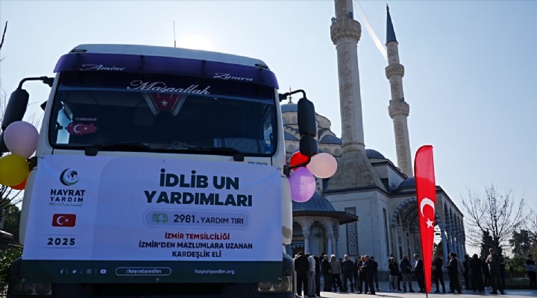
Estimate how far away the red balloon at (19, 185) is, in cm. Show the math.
Edges: (10, 187), (28, 177)
True size ≈ 22.0 cm
Size in pixels = √((28 − 10)² + (187 − 177)²) = 21 px
Focal length ≈ 450 px
Depth = focal length × true size / size in pixels = 450 × 22.0 / 21 = 471.4 cm
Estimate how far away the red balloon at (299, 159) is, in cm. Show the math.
Edges: (289, 159), (308, 159)
True size ≈ 22.8 cm
Size in pixels = 308 − 289 = 19 px
Depth = focal length × true size / size in pixels = 450 × 22.8 / 19 = 540.0 cm
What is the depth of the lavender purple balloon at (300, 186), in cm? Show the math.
Edges: (302, 166), (302, 202)
True size ≈ 40.0 cm
Size in pixels = 202 − 166 = 36 px
Depth = focal length × true size / size in pixels = 450 × 40.0 / 36 = 500.0 cm
